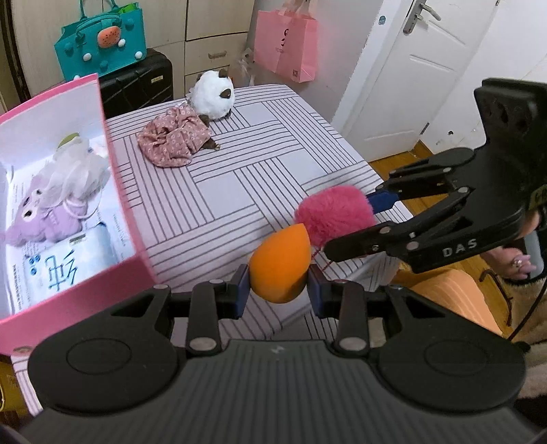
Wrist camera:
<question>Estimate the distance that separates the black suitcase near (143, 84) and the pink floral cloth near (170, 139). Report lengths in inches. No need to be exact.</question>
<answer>The distance is about 25 inches.</answer>
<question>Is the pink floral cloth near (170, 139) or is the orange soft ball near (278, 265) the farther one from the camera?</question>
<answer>The pink floral cloth is farther.</answer>
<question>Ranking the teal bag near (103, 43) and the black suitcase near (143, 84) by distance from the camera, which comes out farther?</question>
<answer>That would be the black suitcase.</answer>
